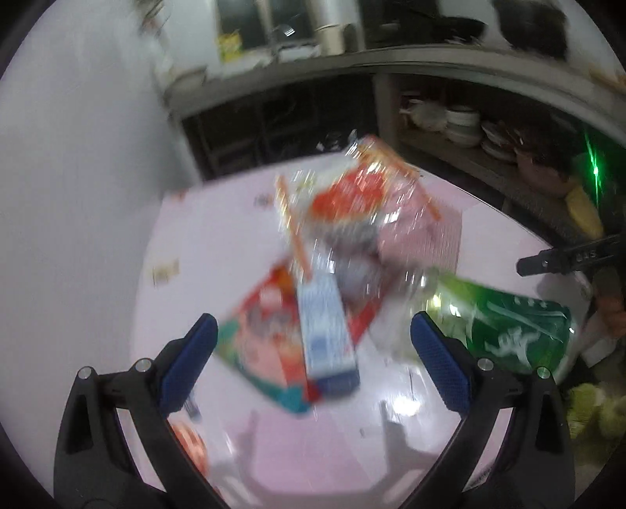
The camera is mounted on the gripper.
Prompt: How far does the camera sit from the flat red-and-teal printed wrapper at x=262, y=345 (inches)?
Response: 8.5 inches.

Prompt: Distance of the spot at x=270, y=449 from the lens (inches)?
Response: 5.7 inches.

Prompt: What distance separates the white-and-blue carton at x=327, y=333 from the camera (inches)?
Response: 6.6 inches.

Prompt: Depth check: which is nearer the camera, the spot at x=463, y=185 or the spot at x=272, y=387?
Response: The spot at x=272, y=387.

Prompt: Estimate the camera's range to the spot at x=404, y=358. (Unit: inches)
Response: 7.4 inches.

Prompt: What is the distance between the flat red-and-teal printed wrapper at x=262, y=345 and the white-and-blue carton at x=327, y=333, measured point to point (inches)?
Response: 3.2 inches.

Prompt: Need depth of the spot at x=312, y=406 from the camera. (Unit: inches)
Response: 6.7 inches.

